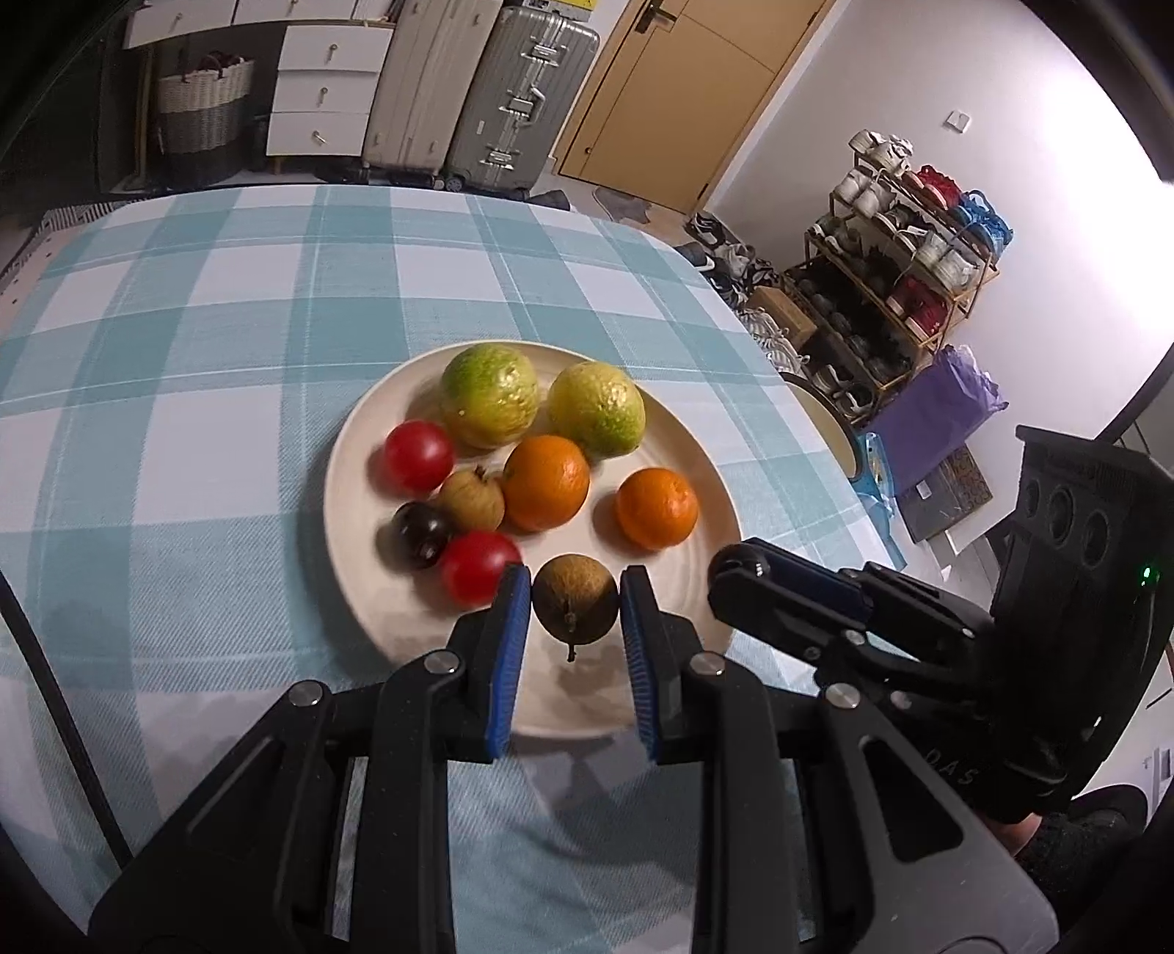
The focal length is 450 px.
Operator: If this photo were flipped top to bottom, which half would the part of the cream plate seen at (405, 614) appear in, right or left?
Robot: left
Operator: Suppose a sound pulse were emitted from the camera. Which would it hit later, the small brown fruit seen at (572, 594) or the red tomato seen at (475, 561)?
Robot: the red tomato
